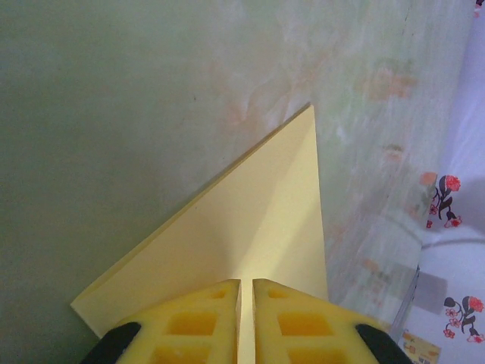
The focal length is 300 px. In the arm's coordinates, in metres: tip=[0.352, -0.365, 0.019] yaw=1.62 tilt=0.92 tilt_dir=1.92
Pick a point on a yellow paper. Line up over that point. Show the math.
Yellow paper: pixel (251, 227)
Where the gripper would land: (233, 269)
Error right in the picture ≈ 0.010 m
Error up in the picture ≈ 0.013 m
Picture right, in the arm's axes = (cos(yaw), sin(yaw)) = (cos(1.62), sin(1.62)) = (-0.049, 0.999)
Picture up, in the arm's axes = (-sin(yaw), cos(yaw)) = (-0.999, -0.049)
Move = error right × picture right + error up × picture up = 0.010 × (-0.049, 0.999) + 0.013 × (-0.999, -0.049) = (-0.013, 0.009) m
New position = tip + move = (0.352, -0.365) + (-0.013, 0.009) = (0.339, -0.356) m
Distance to move = √((-0.013)² + 0.009²) = 0.016 m
Lined up before moving (within 0.02 m)? 0.016 < 0.02, so yes
